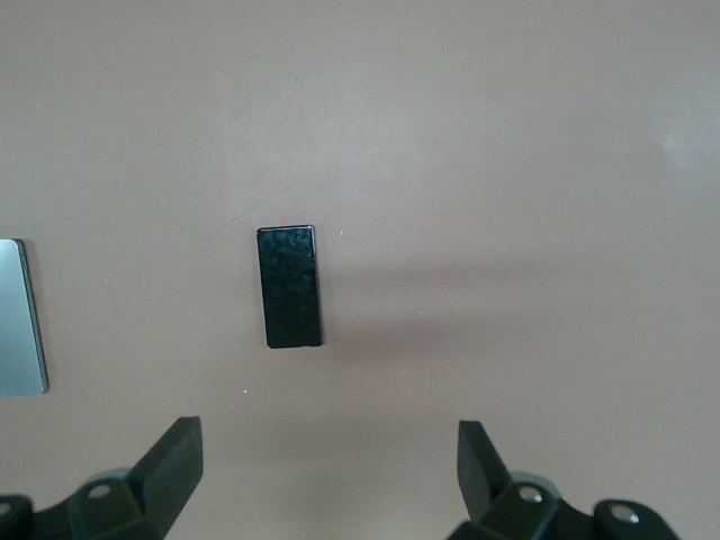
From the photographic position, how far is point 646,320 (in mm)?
564

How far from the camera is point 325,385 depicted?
22.85 inches

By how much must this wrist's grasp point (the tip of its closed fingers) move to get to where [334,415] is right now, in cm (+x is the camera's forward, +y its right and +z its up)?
(42.3, -2.7, -13.5)

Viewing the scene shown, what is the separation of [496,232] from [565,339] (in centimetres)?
17.0

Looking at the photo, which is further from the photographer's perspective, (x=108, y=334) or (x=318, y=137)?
(x=108, y=334)

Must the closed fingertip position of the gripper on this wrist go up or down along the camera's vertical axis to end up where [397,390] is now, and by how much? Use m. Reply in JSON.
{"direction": "down", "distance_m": 0.099}

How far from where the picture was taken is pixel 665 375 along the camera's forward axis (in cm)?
57.6

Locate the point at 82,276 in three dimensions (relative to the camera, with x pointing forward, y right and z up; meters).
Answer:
(0.559, -0.363, -0.006)

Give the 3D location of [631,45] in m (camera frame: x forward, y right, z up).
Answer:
(0.510, 0.318, 0.268)

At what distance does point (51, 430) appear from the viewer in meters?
0.59

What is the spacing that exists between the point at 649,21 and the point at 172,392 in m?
0.75

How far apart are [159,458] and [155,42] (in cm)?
54.3

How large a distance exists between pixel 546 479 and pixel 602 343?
0.676 feet

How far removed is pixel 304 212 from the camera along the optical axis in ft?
1.79

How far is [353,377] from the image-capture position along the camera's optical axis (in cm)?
57.8

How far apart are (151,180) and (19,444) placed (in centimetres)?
41.5

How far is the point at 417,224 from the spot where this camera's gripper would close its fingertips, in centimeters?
40.8

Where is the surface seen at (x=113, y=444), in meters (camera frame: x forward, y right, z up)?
(0.596, -0.345, -0.239)

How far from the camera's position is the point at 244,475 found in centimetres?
60.1

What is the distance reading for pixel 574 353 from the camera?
0.57 m

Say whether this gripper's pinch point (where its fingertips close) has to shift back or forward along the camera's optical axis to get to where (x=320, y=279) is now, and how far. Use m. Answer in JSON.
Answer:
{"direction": "forward", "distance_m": 0.395}

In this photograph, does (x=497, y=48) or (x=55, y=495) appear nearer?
(x=497, y=48)

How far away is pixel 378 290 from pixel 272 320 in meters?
0.14

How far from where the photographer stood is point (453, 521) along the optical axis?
61.1 centimetres

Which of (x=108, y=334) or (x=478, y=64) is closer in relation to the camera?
(x=478, y=64)
